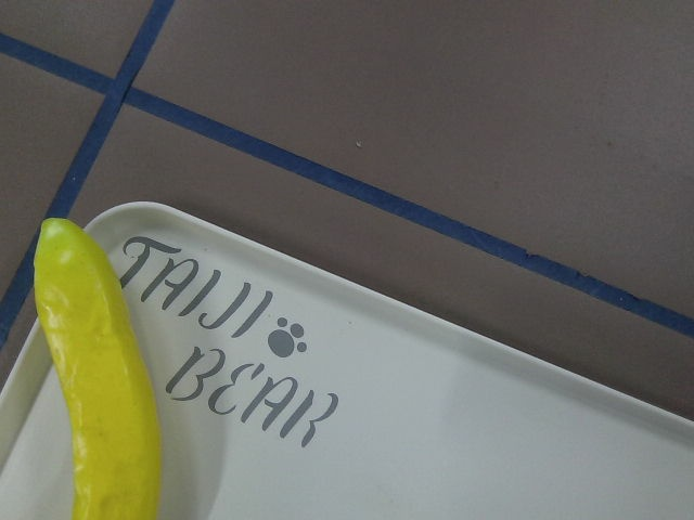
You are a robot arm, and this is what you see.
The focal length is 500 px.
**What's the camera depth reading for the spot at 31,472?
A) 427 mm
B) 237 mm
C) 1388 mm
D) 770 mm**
B

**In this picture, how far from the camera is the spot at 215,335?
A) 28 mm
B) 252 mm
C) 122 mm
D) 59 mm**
B

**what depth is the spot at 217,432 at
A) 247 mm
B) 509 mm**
A

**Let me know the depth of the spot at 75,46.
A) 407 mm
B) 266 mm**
B

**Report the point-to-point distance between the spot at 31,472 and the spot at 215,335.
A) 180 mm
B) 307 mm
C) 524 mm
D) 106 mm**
D

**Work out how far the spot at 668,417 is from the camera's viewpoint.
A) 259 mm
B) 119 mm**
A

